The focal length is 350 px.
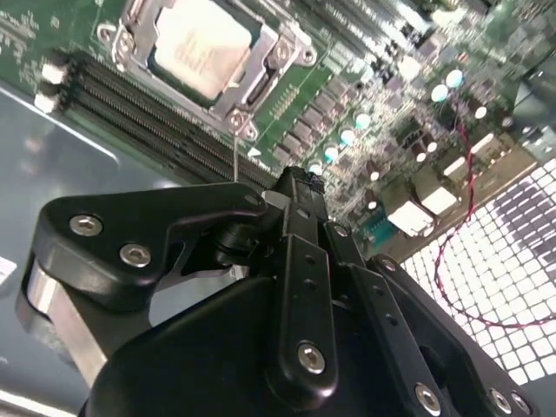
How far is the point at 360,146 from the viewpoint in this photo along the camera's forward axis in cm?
20.9

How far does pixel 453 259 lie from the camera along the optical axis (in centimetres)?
18.1

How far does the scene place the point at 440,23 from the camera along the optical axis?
156 millimetres

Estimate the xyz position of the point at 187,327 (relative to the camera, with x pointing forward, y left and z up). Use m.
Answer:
(0.064, 0.017, -0.023)

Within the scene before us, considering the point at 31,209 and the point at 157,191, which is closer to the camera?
the point at 157,191

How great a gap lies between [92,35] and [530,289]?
245 millimetres

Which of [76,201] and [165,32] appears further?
[165,32]

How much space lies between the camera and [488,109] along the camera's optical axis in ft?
0.613

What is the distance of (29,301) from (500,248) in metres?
0.182

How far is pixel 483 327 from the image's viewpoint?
0.490 feet

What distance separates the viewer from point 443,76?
0.583ft

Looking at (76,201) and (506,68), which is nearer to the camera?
(76,201)

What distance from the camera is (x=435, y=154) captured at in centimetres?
20.6

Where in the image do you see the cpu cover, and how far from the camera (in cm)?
[265,48], 17.5 cm

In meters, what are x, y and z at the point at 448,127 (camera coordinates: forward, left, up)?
(0.186, -0.094, 0.043)

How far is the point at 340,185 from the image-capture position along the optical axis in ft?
0.744

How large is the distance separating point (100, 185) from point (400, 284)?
175mm

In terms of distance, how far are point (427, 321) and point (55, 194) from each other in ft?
0.607
